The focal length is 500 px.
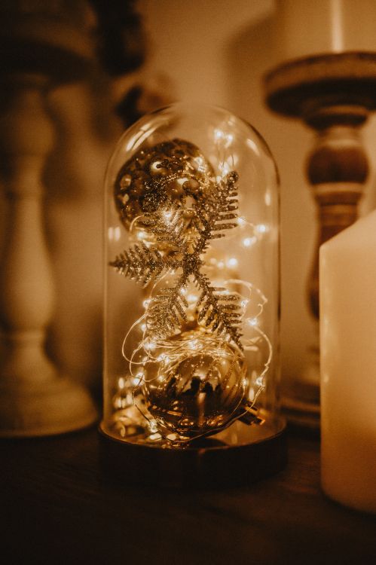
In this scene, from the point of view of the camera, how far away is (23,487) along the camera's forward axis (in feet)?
1.47

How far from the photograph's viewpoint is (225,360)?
0.44 m

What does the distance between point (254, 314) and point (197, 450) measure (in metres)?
0.21

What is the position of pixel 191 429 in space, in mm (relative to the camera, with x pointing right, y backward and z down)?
(3, -444, 129)

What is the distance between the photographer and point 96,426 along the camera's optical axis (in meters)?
0.65

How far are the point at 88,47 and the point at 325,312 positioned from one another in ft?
1.63

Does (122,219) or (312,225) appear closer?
(122,219)

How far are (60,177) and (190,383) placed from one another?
18.8 inches

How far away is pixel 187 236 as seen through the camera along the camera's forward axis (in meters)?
0.46

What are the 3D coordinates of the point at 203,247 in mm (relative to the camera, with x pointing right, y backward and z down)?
(14, -450, -31)

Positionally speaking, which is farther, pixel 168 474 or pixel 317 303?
pixel 317 303

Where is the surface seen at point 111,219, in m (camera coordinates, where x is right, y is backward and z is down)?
(-0.09, -0.61, -0.08)

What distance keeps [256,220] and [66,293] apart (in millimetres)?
342

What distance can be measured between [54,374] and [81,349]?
11cm

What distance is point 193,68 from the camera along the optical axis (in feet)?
2.48

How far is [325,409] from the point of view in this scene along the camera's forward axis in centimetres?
41

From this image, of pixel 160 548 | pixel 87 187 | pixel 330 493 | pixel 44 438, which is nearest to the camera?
pixel 160 548

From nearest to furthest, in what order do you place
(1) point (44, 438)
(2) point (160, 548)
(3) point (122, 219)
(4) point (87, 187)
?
(2) point (160, 548), (3) point (122, 219), (1) point (44, 438), (4) point (87, 187)

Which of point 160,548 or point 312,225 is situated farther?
point 312,225

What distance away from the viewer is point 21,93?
26.0 inches

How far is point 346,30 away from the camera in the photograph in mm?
544

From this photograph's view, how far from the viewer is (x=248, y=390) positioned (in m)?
0.49

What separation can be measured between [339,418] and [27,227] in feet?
1.56
